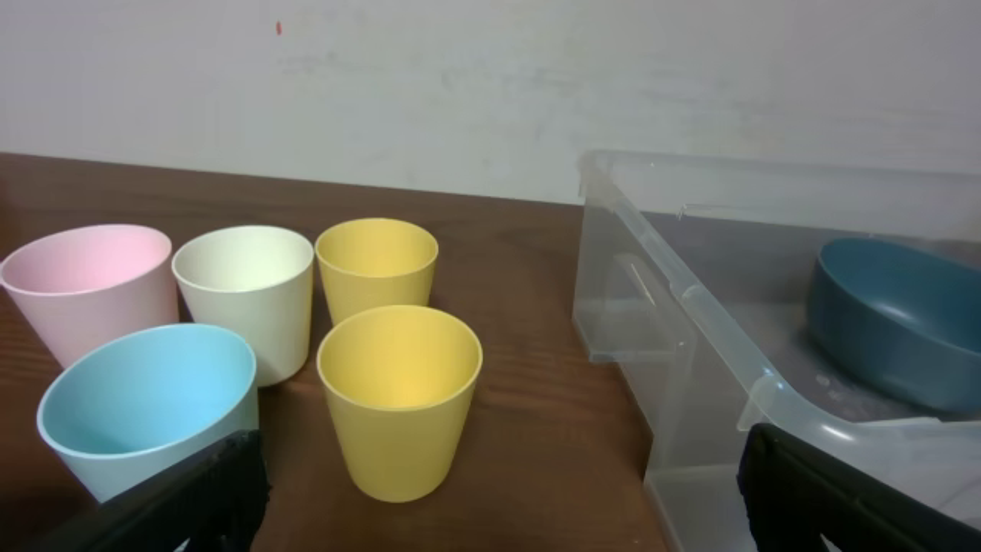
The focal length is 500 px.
After going 0.1 m forward, am I still short of the pale white cup at (242,266)? Format: JSON -> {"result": true}
Distance from the jaw tips to the container at (707,229) along the approach axis? Measure in m. Format: JSON -> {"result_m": 0.314}
Looking at this frame, how far are the fingertips from the yellow cup at (400,354)? Measure in m. Format: JSON -> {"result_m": 0.184}
Is the pale white cup at (242,266) to the gripper's left or to its right? Format: JSON -> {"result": "left"}
Compared with the jaws, is the container at (707,229) on the left or the right? Format: JSON -> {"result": "right"}
